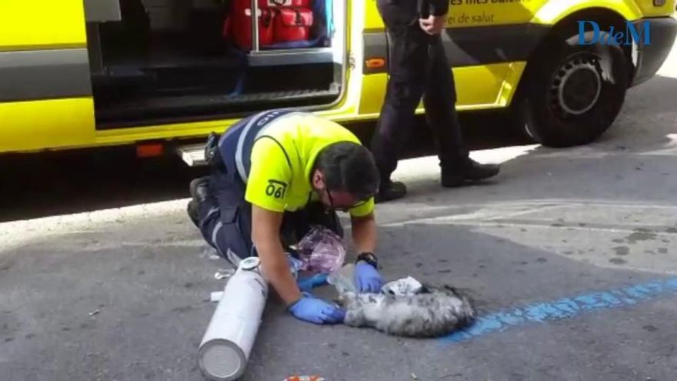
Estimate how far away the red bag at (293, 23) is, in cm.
589.1
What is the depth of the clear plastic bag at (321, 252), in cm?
397.9
